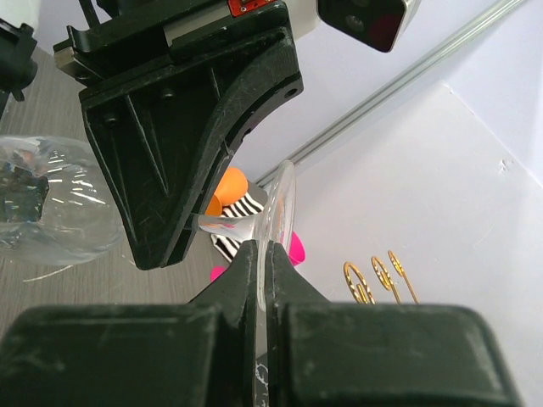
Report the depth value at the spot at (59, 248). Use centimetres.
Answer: 16.1 cm
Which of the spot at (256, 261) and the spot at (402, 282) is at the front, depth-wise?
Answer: The spot at (256, 261)
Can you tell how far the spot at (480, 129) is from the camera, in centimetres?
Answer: 77.1 cm
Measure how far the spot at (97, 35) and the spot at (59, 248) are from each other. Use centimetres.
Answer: 10.0 cm
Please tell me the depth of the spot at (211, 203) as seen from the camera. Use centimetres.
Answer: 66.3 cm
